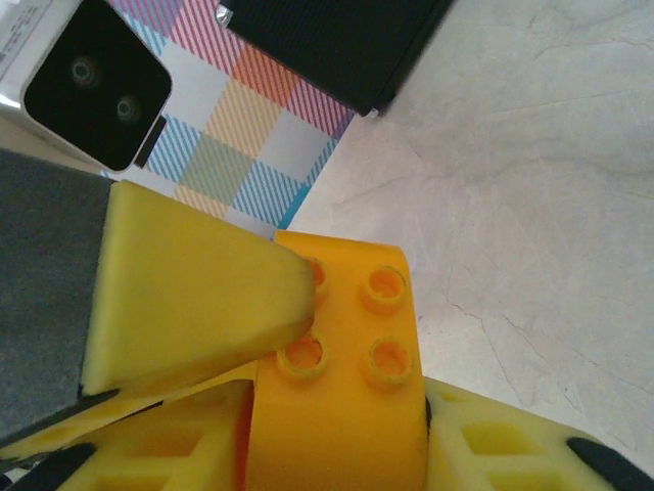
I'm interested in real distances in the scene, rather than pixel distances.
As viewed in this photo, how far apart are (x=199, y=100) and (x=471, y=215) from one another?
1.358 ft

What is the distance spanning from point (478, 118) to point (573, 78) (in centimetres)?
7.8

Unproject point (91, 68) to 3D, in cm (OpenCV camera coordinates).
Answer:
(-6.8, -5.3, 11.7)

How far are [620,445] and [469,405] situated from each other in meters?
0.166

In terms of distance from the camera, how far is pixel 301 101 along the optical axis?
594 mm

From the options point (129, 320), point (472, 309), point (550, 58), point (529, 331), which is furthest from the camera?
point (550, 58)

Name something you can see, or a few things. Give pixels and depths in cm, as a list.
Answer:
- studded brick (342, 347): 7.8 cm
- case (338, 41): 42.2 cm

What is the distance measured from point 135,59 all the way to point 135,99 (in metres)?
0.012

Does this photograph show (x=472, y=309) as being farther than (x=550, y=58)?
No

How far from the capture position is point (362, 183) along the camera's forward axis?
1.536ft

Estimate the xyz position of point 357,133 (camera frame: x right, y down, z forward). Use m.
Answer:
(0.046, -0.149, 0.527)

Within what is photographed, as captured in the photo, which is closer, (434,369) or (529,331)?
(529,331)

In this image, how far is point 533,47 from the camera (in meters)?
0.319

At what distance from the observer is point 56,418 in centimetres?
5.8

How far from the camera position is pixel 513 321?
9.79 inches

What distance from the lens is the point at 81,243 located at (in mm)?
65

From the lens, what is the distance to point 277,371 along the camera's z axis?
7.3 cm

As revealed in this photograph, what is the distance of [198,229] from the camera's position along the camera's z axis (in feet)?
0.232
